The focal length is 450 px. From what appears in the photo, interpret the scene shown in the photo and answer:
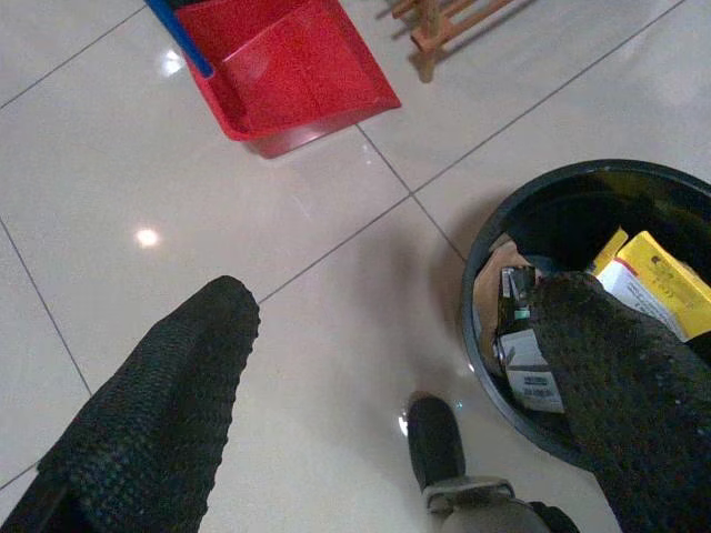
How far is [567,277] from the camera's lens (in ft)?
0.308

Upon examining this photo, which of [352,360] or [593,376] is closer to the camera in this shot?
[593,376]

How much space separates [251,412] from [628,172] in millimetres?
550

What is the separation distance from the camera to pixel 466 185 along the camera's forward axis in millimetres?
675

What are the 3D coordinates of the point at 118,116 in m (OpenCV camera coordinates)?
(-0.413, -0.257, 0.771)

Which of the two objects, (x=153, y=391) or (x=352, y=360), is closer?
(x=153, y=391)

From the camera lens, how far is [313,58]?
0.729 m

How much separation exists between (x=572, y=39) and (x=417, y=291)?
46.0 centimetres

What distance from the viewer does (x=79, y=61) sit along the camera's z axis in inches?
31.64

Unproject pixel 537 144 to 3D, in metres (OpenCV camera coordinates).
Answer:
(0.266, -0.180, 0.673)

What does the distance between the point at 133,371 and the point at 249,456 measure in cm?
63.5

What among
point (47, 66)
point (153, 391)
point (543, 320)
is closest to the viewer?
point (153, 391)

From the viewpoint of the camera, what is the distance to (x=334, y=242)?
2.234 feet

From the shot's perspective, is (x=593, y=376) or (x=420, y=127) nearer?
(x=593, y=376)

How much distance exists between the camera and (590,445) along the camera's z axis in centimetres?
8.1

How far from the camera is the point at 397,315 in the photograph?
65.2 centimetres

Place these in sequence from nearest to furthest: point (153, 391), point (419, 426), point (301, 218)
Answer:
point (153, 391)
point (419, 426)
point (301, 218)

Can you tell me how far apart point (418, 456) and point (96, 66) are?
32.99 inches

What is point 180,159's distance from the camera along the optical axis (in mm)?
737

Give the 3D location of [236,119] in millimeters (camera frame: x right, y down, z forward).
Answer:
(-191, -228, 702)

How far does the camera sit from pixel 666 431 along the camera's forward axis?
62 mm

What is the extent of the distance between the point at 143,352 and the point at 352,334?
0.590 meters

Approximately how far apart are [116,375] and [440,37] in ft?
2.129
